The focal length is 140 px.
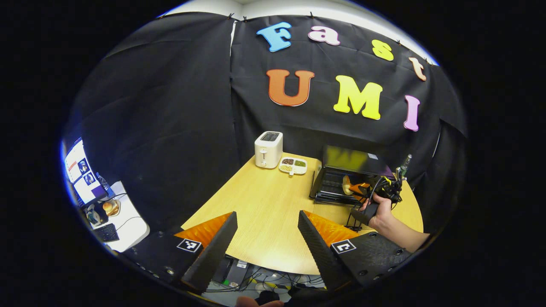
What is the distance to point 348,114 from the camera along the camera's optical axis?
734 millimetres

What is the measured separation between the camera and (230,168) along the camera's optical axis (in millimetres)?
983

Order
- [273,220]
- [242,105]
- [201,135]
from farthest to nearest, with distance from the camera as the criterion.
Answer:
1. [242,105]
2. [201,135]
3. [273,220]

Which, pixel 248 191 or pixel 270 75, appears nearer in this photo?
pixel 248 191

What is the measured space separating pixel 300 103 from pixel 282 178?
21.84 inches

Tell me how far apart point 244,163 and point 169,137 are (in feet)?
2.117

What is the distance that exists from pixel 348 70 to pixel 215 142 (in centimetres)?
101.7

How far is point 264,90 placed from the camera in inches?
31.43

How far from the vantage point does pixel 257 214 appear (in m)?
0.433

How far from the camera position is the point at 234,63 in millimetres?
674

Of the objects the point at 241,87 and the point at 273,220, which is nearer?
the point at 273,220

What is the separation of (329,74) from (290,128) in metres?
0.505

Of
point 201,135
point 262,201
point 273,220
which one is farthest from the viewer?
point 201,135

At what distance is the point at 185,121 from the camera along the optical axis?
57.1cm

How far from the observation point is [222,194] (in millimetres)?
504

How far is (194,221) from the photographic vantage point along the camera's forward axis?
360mm

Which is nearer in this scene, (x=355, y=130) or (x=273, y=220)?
(x=273, y=220)

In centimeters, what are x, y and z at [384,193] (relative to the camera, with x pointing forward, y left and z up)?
(24.6, -28.2, -10.6)

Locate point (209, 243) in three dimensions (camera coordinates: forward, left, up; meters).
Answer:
(0.072, 0.046, -0.072)

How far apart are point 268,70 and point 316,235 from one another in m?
0.973

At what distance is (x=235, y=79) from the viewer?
732mm

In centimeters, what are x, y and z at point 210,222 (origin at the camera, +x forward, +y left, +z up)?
(10.9, 6.0, -7.3)

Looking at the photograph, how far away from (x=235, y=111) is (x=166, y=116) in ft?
1.590
